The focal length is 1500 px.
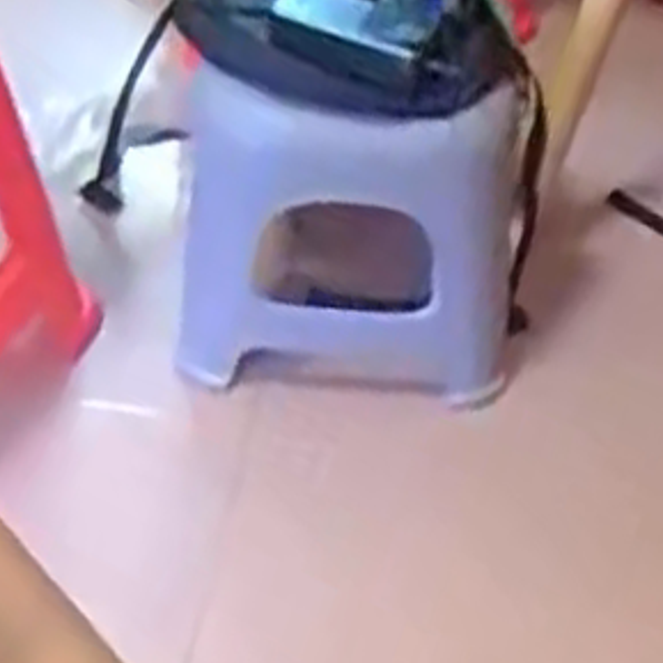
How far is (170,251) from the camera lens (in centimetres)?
160.7

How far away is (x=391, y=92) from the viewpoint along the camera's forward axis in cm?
118.2

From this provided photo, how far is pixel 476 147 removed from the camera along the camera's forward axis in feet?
4.09

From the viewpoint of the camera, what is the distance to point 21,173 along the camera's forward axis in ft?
4.16

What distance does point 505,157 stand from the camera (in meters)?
1.32

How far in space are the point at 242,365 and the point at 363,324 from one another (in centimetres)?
13.9

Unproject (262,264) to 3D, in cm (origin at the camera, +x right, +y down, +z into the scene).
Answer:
(-6.1, -5.8, 133.9)

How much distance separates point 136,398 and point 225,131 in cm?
28.4

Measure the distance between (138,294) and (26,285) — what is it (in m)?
0.28

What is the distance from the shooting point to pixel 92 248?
1.58 meters

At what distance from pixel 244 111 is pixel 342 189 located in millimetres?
101

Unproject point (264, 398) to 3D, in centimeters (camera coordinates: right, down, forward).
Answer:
(-6.2, 6.3, 141.2)

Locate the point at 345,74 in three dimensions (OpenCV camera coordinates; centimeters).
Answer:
(1.1, -19.6, 117.3)

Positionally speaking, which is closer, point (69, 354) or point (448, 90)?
point (448, 90)

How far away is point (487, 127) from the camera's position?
1243 millimetres

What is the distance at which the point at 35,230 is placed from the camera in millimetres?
1353

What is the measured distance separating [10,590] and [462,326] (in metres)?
1.00

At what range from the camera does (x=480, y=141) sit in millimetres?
1247

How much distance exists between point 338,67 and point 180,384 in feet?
1.23
